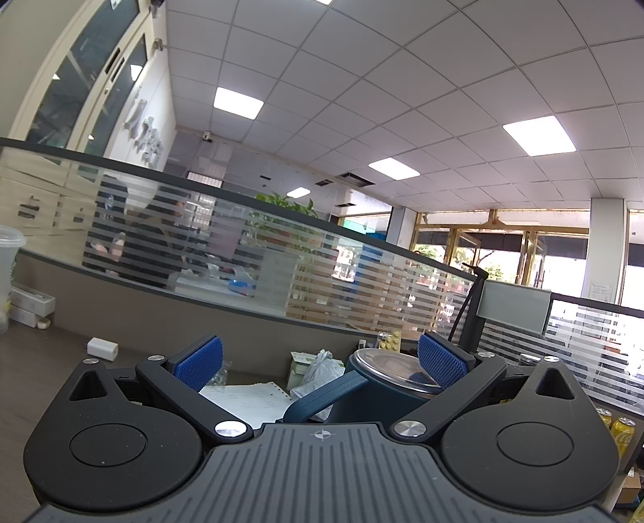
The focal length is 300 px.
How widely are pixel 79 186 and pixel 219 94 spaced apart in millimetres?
3113

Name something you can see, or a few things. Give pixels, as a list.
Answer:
- striped glass partition (282,264)
- blue lid strap (323,391)

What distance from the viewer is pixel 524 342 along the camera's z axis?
66.7 centimetres

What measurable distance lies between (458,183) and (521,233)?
1.239 meters

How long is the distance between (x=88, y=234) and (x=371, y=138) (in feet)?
10.837

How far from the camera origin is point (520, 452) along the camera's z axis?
0.046 metres

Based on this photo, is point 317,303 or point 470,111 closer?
point 317,303

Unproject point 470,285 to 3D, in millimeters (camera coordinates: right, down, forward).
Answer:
(429, 66, 804)

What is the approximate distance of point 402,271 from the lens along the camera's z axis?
699 mm

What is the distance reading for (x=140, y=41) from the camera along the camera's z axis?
32.29 inches

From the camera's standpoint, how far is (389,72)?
2.009 m

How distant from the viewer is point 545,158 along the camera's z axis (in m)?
2.294

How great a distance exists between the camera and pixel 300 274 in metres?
0.607

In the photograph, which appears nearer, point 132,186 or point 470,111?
point 132,186

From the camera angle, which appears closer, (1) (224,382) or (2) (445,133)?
(1) (224,382)

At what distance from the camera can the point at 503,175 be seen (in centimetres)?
303.1

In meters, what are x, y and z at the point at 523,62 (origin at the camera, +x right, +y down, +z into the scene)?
(1.319, -1.320, 1.335)

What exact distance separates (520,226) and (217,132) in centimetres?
465.5
